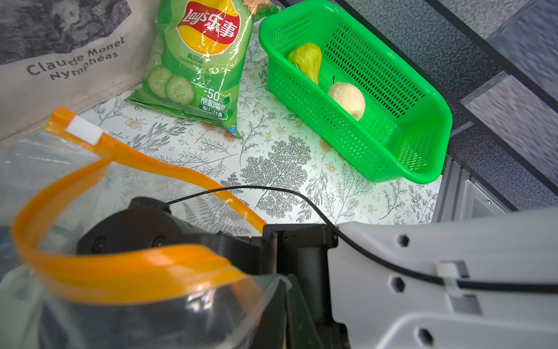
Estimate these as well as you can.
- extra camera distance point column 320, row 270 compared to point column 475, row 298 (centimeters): 5.6
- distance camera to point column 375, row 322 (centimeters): 9.9
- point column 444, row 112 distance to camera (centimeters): 40.3
